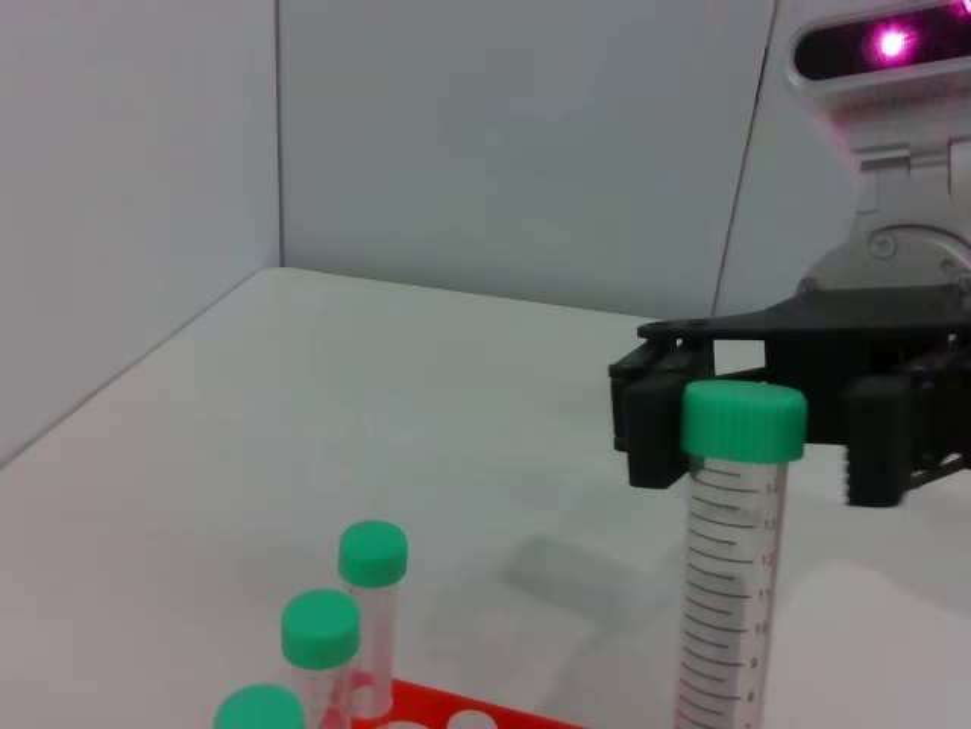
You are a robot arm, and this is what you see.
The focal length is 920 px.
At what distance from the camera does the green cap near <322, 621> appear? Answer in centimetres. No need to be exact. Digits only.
24

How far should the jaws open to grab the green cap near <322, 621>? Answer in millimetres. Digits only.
20

